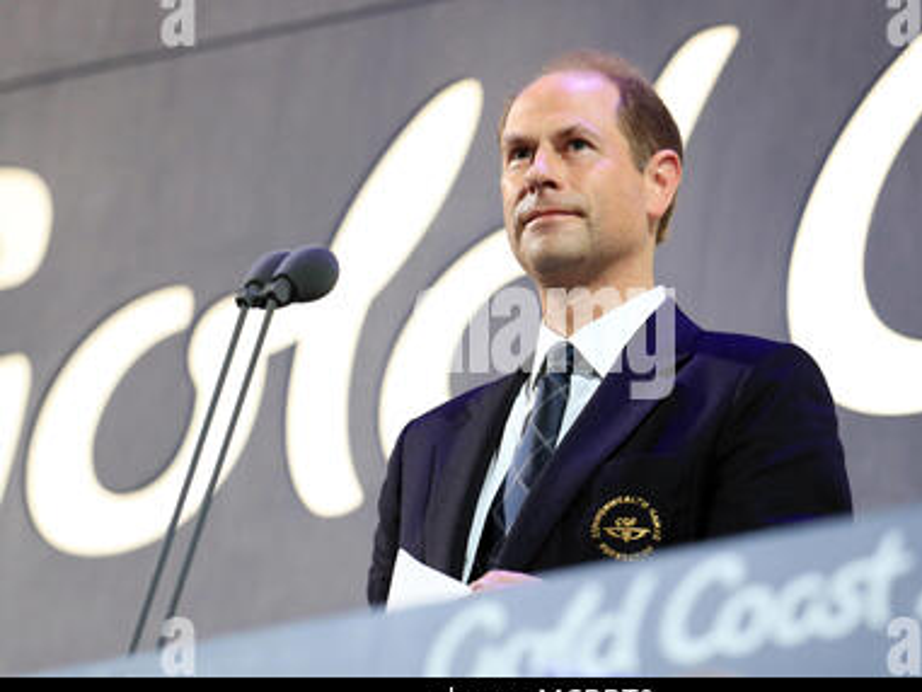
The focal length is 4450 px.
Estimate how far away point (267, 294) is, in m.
4.069
